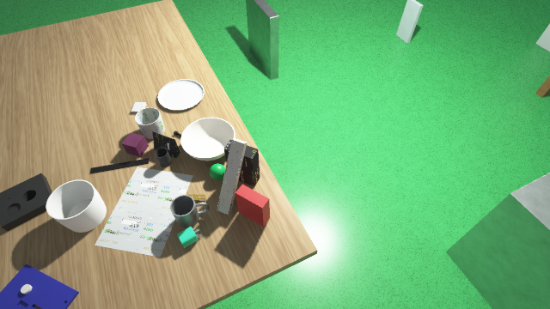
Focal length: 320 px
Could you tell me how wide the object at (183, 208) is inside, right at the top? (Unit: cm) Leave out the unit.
6.6
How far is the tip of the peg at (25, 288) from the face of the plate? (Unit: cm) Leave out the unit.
0.9
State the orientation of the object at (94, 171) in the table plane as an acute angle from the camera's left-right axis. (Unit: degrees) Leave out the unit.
13
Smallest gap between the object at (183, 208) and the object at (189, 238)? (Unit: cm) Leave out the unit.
1.0
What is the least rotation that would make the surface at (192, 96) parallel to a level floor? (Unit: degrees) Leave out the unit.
0
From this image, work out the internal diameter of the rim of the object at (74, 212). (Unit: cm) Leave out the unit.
12.9
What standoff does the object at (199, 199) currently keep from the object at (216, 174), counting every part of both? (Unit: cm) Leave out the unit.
6.1
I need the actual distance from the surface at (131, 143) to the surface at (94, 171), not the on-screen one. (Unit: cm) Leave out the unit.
16.3
